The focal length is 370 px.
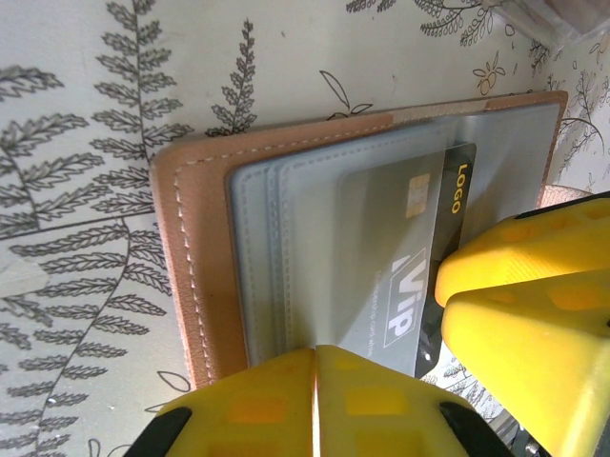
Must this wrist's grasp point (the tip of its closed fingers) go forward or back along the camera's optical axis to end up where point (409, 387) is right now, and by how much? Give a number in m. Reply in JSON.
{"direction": "back", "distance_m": 0.025}

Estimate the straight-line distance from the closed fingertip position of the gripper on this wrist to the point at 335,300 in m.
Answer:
0.017

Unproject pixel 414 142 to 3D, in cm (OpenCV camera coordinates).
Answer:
(2.7, -2.2, 9.3)

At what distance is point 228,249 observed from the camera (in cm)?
7.3

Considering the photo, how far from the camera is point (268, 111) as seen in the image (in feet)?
0.246

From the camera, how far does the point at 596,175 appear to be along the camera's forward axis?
22.3 cm

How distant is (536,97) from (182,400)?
0.149m

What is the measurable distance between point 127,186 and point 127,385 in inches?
1.64

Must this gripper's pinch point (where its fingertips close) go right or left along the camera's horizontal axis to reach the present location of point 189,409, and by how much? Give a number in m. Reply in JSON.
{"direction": "left", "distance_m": 0.022}

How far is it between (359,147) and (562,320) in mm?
55

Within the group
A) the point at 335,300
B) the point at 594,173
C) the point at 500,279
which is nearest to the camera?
the point at 335,300

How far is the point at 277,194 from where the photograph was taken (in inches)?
2.83

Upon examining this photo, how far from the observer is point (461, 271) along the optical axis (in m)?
0.117

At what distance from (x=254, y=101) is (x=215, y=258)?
32 millimetres

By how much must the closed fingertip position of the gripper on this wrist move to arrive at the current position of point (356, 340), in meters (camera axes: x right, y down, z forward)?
(0.012, -0.003, 0.010)

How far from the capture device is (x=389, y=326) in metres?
0.113

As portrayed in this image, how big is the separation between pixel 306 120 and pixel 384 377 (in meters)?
0.056

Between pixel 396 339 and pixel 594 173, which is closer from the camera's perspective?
pixel 396 339

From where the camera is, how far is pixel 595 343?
0.068 m

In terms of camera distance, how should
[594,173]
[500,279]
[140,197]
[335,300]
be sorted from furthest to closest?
[594,173]
[500,279]
[335,300]
[140,197]

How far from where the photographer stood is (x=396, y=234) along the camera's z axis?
0.327ft

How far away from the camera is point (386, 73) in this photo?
0.091 m

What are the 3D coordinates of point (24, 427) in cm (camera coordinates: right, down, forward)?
(-5.1, 3.5, 6.6)

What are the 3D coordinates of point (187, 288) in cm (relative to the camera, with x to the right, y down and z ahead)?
(-2.3, 1.1, 7.1)

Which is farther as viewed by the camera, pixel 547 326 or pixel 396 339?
pixel 396 339

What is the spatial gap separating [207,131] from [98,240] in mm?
27

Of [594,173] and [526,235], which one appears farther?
[594,173]
